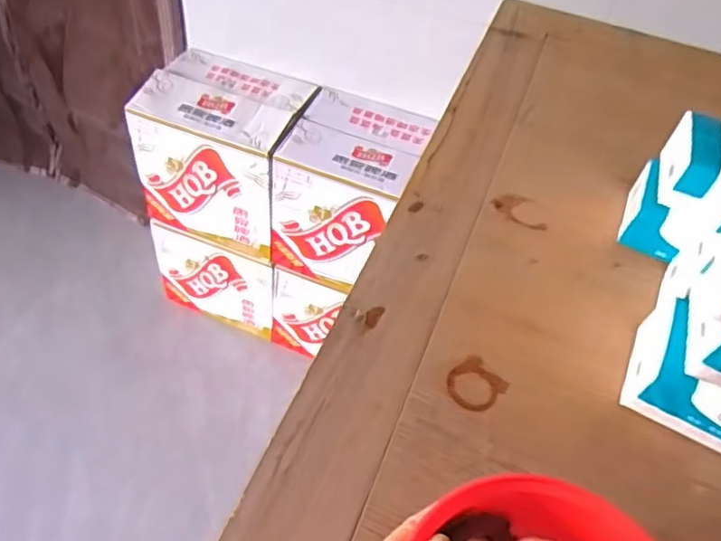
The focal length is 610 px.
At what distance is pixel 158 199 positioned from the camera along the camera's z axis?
1.27 m

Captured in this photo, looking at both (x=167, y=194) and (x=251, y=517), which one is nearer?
(x=251, y=517)

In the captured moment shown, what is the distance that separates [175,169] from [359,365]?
2.652 ft

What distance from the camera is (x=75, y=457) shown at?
1253 mm

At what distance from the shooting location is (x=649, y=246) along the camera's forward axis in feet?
2.02

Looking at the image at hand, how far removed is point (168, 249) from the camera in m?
1.40

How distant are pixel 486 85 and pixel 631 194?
227mm

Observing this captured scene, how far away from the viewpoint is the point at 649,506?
0.48 meters

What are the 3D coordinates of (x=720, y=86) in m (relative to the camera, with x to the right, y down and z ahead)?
(0.447, -0.231, 0.805)

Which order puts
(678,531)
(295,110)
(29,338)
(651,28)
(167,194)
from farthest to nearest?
(29,338), (167,194), (295,110), (651,28), (678,531)

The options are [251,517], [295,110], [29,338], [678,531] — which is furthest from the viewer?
[29,338]

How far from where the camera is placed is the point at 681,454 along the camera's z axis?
50.7 cm

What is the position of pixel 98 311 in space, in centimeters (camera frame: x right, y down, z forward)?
(-66.0, 10.4, 149.1)

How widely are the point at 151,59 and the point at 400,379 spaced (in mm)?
1113

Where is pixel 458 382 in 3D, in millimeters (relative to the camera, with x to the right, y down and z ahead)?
(78, 91, 515)

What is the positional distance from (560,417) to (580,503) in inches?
5.28

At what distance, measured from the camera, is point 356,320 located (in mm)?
542

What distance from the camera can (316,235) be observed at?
1.15 metres

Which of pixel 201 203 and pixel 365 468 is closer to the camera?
pixel 365 468

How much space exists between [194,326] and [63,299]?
0.37 metres

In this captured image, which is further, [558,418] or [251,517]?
[558,418]

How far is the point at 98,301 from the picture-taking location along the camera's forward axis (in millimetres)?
1511

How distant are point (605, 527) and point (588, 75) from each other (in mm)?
623
